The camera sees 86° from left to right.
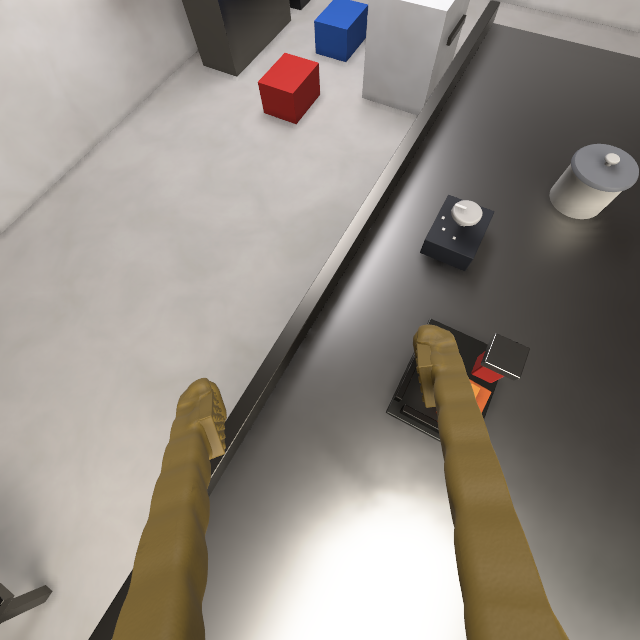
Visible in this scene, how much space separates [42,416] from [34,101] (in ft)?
5.404

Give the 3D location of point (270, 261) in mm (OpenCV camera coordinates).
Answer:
(-261, -308, 1792)

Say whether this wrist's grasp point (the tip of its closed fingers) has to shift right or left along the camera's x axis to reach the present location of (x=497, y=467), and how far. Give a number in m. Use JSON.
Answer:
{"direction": "right", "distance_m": 0.040}

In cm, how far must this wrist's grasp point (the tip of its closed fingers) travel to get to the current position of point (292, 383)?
46.4

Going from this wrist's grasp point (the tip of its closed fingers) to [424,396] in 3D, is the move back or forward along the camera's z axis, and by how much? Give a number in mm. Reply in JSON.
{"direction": "back", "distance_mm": 38}

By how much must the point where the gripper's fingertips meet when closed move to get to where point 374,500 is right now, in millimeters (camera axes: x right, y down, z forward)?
(88, 262, 374)

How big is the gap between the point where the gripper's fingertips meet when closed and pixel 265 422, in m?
0.465

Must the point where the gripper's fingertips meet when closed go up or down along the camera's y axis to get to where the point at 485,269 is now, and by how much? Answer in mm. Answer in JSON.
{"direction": "up", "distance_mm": 131}

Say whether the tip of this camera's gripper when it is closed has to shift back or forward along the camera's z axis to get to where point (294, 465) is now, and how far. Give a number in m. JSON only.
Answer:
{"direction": "forward", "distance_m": 0.399}

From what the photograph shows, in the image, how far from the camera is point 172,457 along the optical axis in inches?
4.44

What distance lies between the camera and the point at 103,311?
1.719m

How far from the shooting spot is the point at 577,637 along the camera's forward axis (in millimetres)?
469

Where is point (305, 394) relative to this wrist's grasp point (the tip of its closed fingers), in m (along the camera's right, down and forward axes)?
(-0.025, 0.108, 0.444)

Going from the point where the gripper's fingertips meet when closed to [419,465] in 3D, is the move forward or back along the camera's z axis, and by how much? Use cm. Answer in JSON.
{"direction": "forward", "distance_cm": 39.1}

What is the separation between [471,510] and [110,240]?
223.3 cm

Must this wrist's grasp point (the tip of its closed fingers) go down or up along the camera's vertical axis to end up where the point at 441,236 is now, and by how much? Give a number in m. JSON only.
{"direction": "up", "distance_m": 0.194}

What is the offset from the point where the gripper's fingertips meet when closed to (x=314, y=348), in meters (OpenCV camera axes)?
(-0.009, 0.027, 0.478)

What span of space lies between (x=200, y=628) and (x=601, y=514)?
69.0cm

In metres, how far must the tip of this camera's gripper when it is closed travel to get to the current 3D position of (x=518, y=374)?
0.314

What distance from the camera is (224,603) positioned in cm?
50.1
